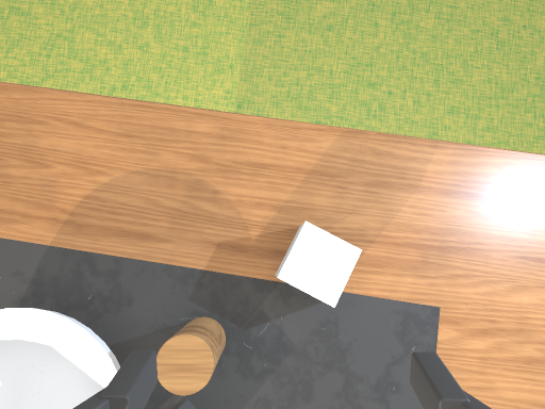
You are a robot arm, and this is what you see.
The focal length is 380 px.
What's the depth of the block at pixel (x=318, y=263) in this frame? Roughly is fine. 30 centimetres
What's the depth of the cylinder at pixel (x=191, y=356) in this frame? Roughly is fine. 25 centimetres
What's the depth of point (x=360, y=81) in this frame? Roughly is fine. 120 centimetres
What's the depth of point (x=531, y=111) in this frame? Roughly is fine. 120 centimetres
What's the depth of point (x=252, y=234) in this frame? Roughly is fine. 35 centimetres
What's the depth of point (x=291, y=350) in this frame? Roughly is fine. 33 centimetres
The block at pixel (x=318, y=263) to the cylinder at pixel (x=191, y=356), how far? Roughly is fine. 11 centimetres
